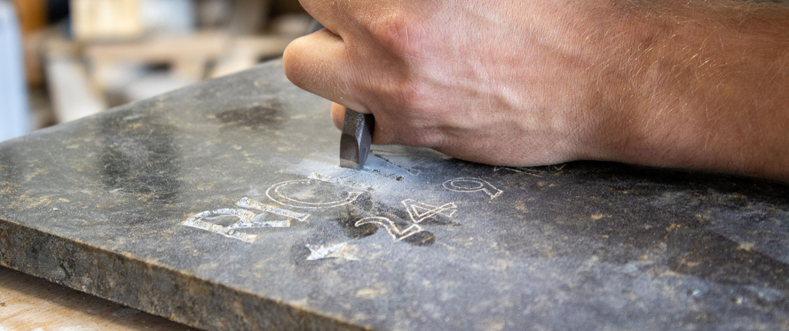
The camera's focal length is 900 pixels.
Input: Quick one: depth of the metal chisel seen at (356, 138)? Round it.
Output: 15 inches
